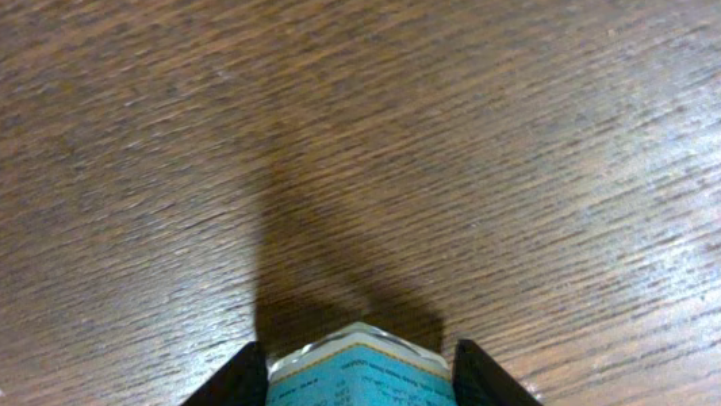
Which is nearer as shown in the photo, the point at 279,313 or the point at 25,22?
the point at 25,22

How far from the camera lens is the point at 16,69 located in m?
0.072

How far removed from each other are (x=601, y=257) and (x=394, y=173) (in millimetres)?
48

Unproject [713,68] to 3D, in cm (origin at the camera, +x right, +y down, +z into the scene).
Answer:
(6.1, -2.3, 7.5)

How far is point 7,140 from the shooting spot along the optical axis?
7.6cm

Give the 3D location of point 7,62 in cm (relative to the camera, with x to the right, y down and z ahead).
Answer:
(-5.7, -2.3, 7.1)

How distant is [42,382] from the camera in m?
0.099

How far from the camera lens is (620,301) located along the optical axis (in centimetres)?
9.5

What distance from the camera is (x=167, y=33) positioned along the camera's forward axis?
0.070m

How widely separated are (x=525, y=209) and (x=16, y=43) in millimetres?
92

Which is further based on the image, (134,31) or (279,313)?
(279,313)

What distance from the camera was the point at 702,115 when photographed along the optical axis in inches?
3.07

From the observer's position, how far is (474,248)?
0.290 ft

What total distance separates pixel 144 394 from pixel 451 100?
0.311 ft

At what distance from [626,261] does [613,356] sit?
0.088 feet

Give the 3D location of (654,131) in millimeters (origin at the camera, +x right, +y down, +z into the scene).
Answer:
(54, -13, 79)

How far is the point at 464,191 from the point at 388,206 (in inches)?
0.57

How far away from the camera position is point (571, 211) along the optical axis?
85mm

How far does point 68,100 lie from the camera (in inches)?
2.90

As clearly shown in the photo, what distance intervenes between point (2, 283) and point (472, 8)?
0.103m
